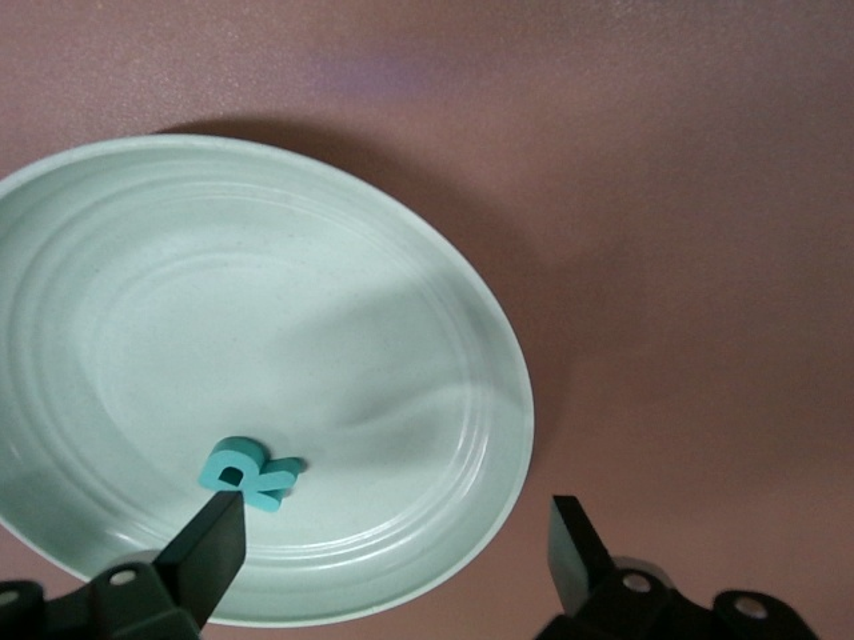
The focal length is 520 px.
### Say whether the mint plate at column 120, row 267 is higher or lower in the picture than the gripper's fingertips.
higher

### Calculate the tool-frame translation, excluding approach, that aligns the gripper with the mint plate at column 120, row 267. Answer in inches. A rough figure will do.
4 inches left, 3 inches up

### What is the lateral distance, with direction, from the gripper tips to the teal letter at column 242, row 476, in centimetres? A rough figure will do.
7 centimetres left

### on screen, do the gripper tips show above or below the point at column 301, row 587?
above

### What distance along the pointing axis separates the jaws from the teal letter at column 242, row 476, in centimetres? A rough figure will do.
4 centimetres

